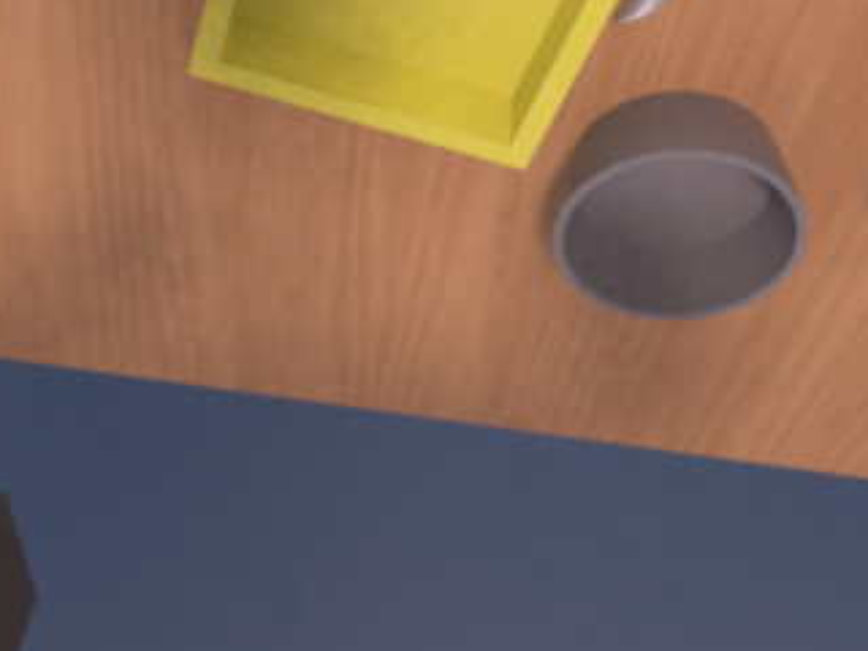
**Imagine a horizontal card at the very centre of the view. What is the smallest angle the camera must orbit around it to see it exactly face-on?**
~52°

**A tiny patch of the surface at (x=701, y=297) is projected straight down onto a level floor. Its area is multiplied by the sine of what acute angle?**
~9°

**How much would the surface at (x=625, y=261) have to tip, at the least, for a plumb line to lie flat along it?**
~10°

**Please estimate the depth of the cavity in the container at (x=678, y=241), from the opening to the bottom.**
~1.9 centimetres

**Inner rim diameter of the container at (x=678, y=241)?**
~5.2 centimetres

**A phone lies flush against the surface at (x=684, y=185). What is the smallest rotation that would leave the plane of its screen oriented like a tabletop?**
~0°

